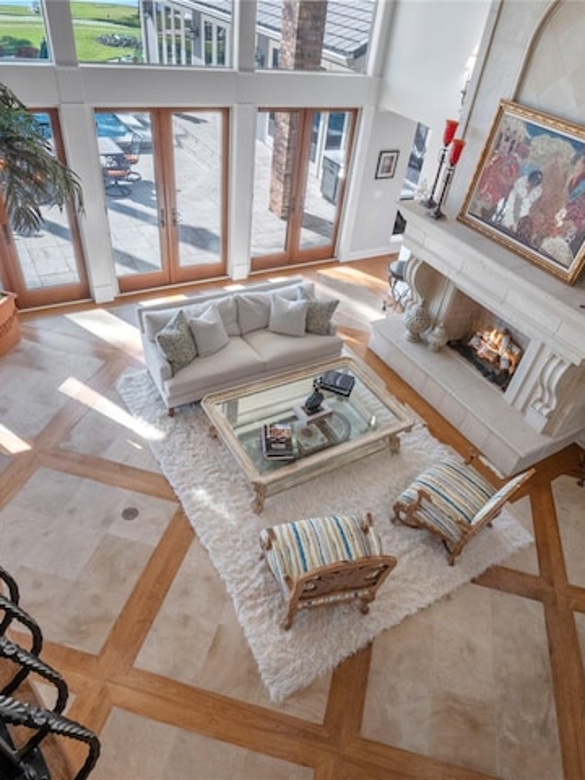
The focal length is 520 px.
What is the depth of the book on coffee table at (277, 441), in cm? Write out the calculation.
Opposite edges: (279, 423), (279, 459)
Real size ~ 27.1 cm
Apparent size = 459 - 423 = 36 px
Distance from the camera = focal length * real size / apparent size = 520 * 27.1 / 36 = 391.4 cm
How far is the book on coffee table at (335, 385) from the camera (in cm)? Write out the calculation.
Opposite edges: (318, 376), (353, 389)
Real size ~ 31.6 cm
Apparent size = sqrt((353 - 318)**2 + (389 - 376)**2) = 37 px
Distance from the camera = focal length * real size / apparent size = 520 * 31.6 / 37 = 444.1 cm
